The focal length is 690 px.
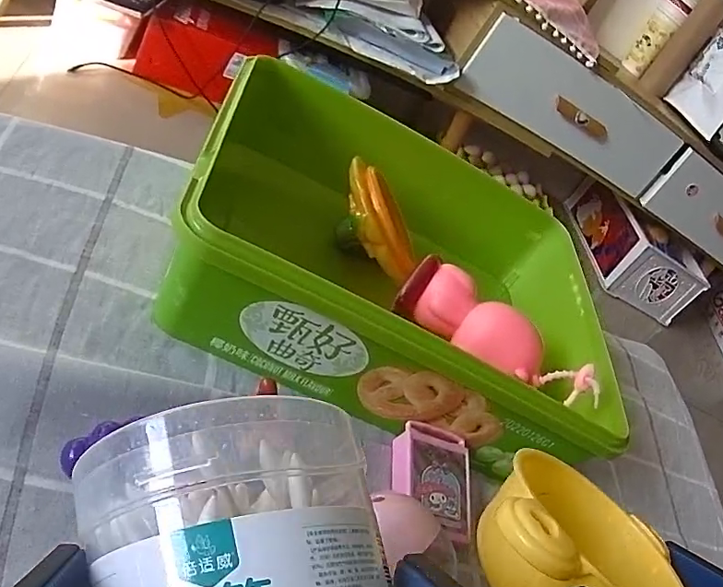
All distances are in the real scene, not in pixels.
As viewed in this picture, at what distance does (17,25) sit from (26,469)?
1.104m

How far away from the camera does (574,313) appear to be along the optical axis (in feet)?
1.422

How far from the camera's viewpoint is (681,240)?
1.533 m

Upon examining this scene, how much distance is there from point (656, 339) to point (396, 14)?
3.011 feet

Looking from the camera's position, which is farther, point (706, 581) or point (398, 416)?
point (398, 416)

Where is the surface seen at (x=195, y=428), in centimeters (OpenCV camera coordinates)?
(-3.1, 2.5, 12.6)

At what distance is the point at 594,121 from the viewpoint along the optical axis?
1234 mm

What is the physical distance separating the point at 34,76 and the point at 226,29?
13.02 inches

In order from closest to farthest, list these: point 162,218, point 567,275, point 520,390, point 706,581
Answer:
1. point 706,581
2. point 520,390
3. point 162,218
4. point 567,275

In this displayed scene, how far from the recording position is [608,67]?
118.9 cm

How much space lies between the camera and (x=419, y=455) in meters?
0.316

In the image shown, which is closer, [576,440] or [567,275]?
[576,440]

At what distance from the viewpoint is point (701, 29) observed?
4.238 feet

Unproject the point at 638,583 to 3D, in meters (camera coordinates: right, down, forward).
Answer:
(0.099, 0.094, 0.210)

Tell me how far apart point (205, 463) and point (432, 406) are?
214mm

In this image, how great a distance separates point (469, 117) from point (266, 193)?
0.913 metres

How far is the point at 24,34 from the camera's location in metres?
1.058

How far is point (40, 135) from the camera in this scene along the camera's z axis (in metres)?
0.363

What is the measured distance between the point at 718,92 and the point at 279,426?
141.7 centimetres

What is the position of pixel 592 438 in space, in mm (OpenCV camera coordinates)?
(117, 68, 326)

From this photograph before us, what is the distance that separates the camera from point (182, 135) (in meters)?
1.058

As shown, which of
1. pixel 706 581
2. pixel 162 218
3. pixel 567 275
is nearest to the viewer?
pixel 706 581

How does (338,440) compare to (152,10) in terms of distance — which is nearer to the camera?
(338,440)
